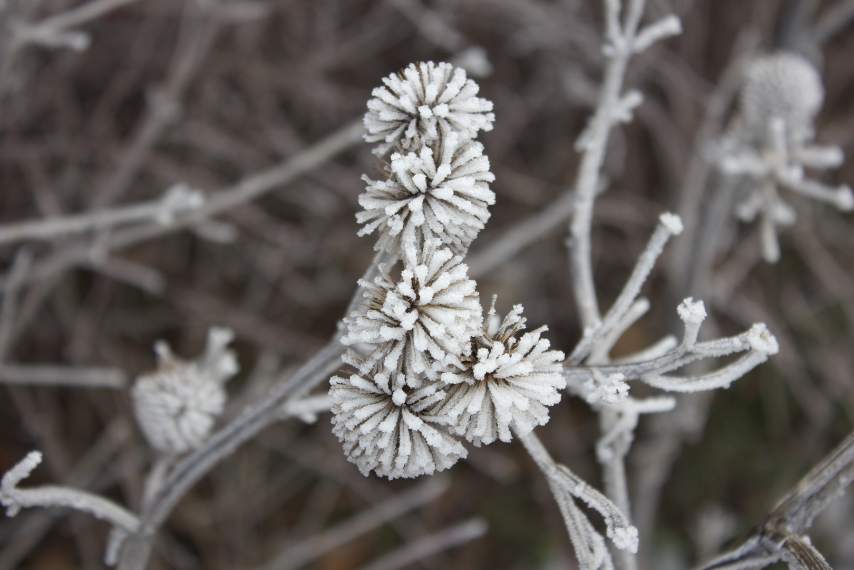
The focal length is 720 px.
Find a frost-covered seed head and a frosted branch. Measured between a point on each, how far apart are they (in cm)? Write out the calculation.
Frost-covered seed head: at (503, 383), depth ≈ 7.6 cm
Frosted branch: at (629, 287), depth ≈ 9.1 cm
Difference across the image ≈ 2.0 cm
Depth difference = 9.1 − 7.6 = 1.5 cm
Straight-line distance = √(difference across the image² + depth difference²) = √(2.0² + 1.5²) = 2.5 cm
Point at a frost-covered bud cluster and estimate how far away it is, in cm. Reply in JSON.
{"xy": [432, 294], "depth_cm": 7.2}
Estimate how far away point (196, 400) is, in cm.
10.6
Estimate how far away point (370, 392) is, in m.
0.077
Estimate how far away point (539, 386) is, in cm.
7.5
